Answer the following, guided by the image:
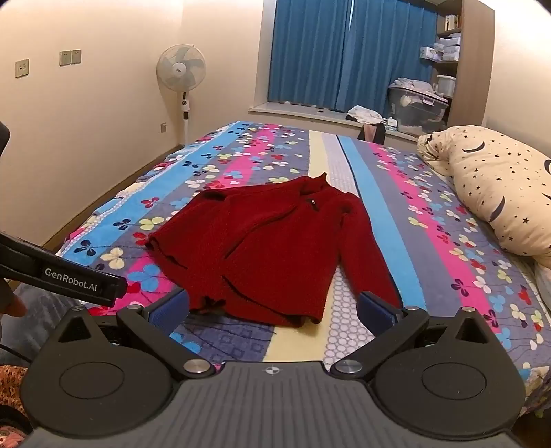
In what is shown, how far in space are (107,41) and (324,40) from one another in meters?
2.151

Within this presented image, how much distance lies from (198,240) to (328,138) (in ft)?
4.332

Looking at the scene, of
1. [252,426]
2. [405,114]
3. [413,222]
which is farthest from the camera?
[405,114]

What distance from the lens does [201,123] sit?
7.290ft

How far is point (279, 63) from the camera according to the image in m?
2.408

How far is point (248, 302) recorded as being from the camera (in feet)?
1.443

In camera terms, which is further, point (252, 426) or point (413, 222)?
point (413, 222)

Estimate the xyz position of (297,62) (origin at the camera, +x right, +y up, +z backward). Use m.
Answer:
(0.263, 1.852, -2.370)

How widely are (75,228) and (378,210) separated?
64.63 inches

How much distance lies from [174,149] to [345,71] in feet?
6.493

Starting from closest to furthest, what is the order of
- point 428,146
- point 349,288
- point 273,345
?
point 273,345 → point 349,288 → point 428,146

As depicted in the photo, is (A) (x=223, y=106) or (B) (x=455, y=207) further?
(A) (x=223, y=106)

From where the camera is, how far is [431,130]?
2.010 m

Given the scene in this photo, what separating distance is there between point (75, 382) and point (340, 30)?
10.244ft

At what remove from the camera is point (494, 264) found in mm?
626

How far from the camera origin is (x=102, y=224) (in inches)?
22.86

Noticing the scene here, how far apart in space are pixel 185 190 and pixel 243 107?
1689 mm

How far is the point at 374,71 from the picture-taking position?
2.252 m

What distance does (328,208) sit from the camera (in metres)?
0.697

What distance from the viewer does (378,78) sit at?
227.7 cm

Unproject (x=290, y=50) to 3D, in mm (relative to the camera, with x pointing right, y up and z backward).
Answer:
(184, 1986, -2309)

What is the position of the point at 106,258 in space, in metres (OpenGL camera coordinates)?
(-0.366, -0.058, -0.483)
